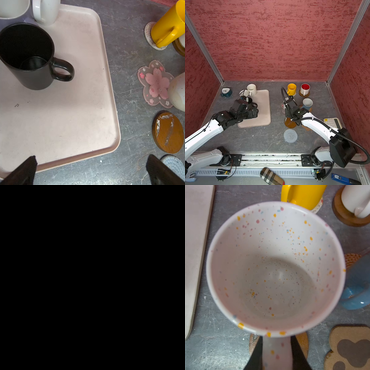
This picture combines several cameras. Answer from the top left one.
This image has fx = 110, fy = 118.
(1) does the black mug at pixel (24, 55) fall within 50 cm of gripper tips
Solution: yes
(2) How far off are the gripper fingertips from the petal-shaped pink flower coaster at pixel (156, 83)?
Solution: I'd put it at 35.8 cm.
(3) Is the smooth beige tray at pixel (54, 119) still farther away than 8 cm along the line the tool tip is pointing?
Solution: yes
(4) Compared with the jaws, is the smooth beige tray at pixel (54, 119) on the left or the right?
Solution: Should be left.
